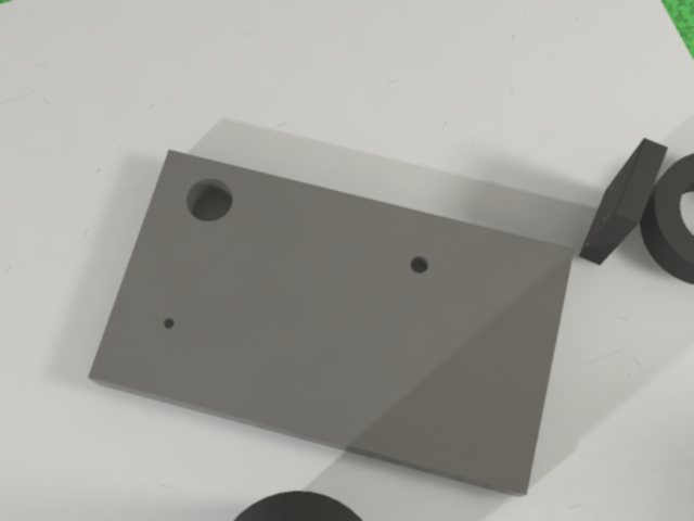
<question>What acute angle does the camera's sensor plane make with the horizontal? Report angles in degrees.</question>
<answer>18°.</answer>
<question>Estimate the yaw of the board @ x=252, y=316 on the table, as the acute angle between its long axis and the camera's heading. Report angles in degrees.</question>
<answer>76°.</answer>
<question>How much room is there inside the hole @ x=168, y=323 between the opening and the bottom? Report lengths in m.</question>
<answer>0.004 m.</answer>
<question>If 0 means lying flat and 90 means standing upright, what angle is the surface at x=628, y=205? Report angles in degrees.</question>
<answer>0°.</answer>
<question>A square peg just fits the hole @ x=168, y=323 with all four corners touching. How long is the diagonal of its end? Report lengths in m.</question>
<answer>0.004 m.</answer>
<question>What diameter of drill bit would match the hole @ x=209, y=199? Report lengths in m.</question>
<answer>0.019 m.</answer>
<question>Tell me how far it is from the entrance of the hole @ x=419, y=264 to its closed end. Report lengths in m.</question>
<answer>0.008 m.</answer>
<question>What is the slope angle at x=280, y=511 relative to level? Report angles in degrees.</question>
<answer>65°.</answer>
